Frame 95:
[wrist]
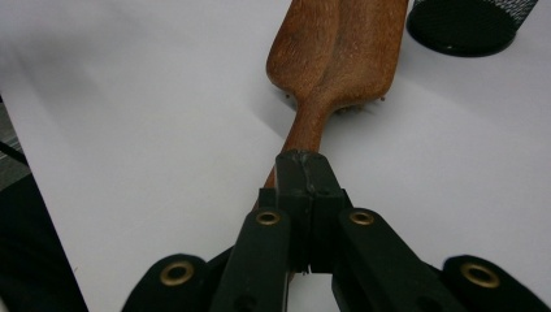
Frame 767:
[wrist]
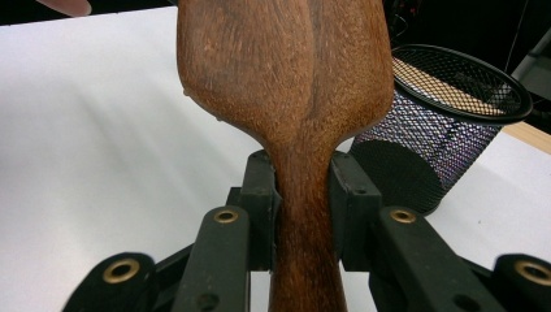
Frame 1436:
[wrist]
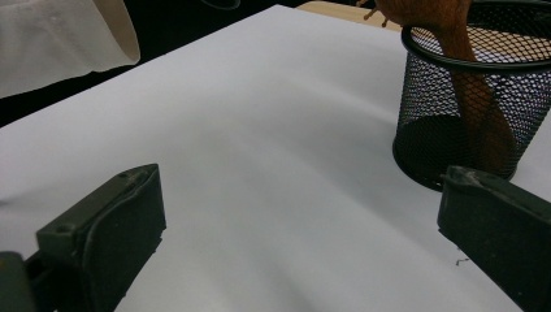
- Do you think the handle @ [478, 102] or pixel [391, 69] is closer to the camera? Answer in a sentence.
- Between the handle @ [478, 102] and pixel [391, 69], the one that comes first in depth is the handle @ [478, 102].
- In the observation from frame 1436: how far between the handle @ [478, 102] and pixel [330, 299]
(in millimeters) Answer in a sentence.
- Between the handle @ [478, 102] and pixel [330, 299], the distance is 135 millimetres.
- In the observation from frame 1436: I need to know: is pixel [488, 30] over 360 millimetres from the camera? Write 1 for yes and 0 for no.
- 0
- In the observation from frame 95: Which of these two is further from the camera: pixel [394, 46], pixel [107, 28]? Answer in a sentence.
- Ranking pixel [394, 46] and pixel [107, 28] by depth, the farther comes out as pixel [107, 28].
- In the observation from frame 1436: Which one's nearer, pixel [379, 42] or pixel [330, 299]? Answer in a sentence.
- Measured from the camera, the closer of pixel [379, 42] and pixel [330, 299] is pixel [330, 299].
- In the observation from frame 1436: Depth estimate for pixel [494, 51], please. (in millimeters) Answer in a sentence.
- The picture puts pixel [494, 51] at a depth of 184 millimetres.
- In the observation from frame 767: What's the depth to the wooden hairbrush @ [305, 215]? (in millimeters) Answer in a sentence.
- Measured from the camera, the wooden hairbrush @ [305, 215] is 73 millimetres away.
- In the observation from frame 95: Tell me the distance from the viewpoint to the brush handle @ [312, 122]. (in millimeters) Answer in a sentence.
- The z-distance from the camera to the brush handle @ [312, 122] is 156 millimetres.
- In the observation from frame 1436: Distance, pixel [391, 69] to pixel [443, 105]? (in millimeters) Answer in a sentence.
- The distance from pixel [391, 69] to pixel [443, 105] is 176 millimetres.
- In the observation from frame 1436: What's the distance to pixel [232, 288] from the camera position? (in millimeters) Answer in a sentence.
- Pixel [232, 288] has a depth from the camera of 177 millimetres.
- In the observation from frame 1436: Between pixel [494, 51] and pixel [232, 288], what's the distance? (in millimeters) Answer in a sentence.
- Pixel [494, 51] and pixel [232, 288] sit about 229 millimetres from each other.
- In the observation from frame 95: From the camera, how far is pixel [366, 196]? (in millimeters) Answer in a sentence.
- The distance between the camera and pixel [366, 196] comes out to 161 millimetres.
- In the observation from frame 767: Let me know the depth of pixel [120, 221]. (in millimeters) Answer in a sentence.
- The estimated depth of pixel [120, 221] from the camera is 185 millimetres.
